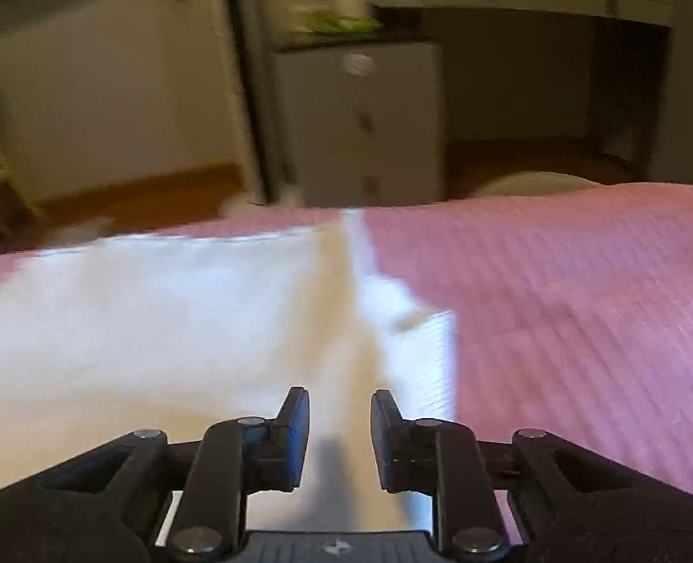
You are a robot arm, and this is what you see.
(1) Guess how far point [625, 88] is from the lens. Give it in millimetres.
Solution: Approximately 1353 millimetres.
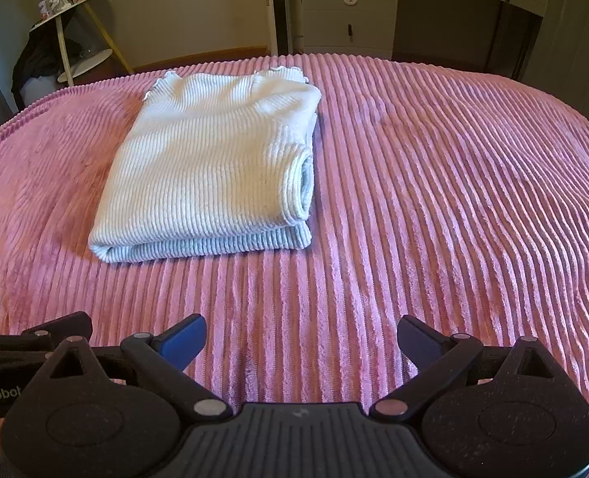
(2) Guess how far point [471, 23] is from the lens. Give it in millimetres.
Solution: Approximately 1214 millimetres.
